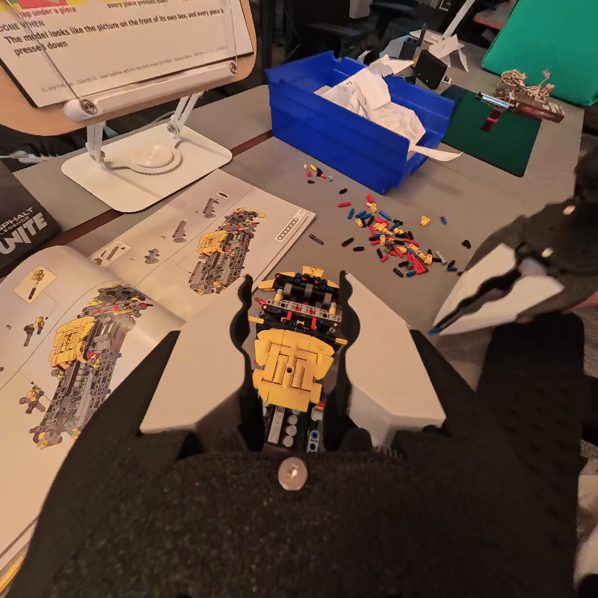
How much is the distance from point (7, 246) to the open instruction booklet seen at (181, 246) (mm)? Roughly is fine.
176
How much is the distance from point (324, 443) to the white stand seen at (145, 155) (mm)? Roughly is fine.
493
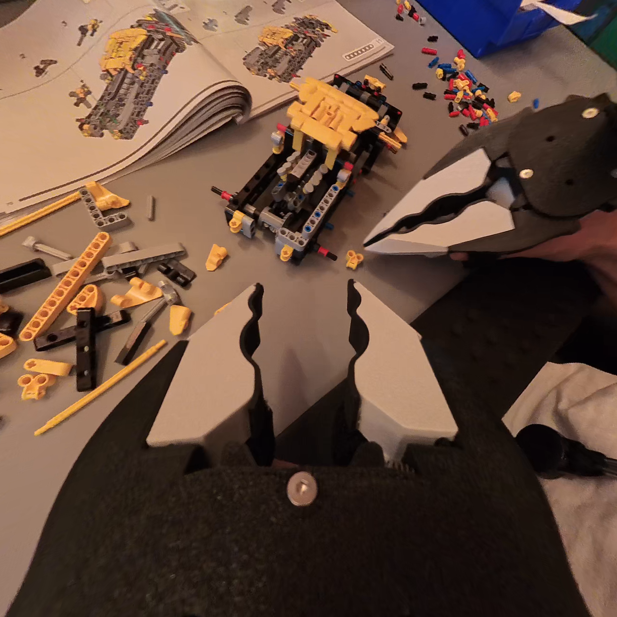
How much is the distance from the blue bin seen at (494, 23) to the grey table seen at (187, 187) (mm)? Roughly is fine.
483
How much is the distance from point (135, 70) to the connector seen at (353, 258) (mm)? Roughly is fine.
258
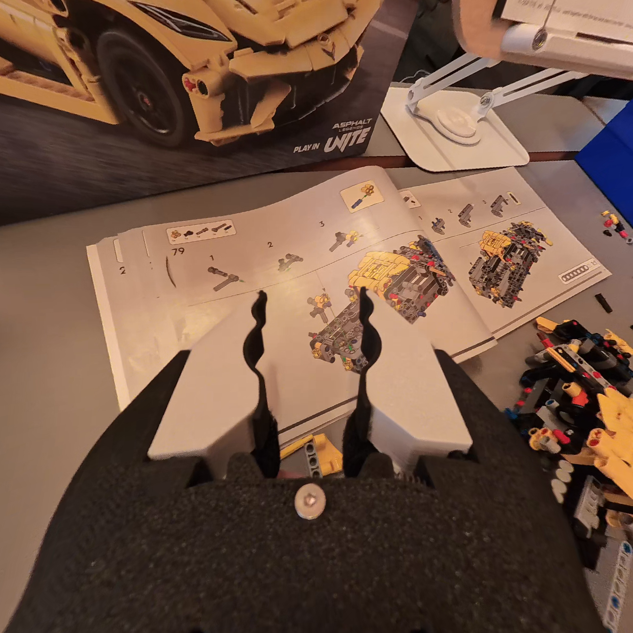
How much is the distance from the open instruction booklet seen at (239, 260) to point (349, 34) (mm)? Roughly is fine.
190
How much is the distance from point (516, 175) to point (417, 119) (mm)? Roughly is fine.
161
